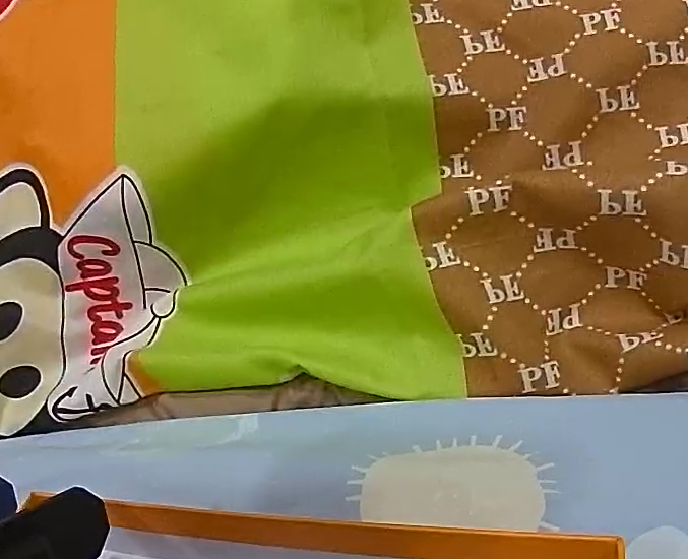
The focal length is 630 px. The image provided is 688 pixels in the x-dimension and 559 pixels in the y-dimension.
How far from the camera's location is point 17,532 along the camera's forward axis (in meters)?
0.118

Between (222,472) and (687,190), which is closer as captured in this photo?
(687,190)

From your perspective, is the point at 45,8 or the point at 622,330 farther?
the point at 45,8

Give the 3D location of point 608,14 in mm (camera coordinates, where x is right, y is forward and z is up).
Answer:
(108, 243, 123)

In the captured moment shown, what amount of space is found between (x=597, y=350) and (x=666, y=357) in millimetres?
29

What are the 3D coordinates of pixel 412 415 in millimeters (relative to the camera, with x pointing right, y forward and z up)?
(26, 239, -52)

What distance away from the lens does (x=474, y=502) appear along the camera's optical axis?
0.191m

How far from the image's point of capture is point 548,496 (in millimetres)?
185

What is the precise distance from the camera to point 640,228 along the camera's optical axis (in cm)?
22.1

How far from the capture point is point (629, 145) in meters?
0.237

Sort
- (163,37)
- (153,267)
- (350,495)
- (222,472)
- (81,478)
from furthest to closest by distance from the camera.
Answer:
(153,267), (163,37), (81,478), (222,472), (350,495)

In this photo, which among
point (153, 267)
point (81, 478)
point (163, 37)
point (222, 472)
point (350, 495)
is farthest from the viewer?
point (153, 267)

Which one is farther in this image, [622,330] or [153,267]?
[153,267]

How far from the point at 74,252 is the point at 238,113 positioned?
0.112 m

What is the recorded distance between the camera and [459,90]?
0.864ft

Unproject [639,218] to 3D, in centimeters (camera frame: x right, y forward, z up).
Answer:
(10.9, 22.0, 2.8)

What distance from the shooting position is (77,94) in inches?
11.62

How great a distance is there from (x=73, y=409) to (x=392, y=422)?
168 mm

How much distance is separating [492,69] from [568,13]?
0.044 m

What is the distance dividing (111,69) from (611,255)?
9.75 inches

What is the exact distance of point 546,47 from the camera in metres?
0.255

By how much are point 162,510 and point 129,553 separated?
0.035m

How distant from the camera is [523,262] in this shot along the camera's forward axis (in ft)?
0.811
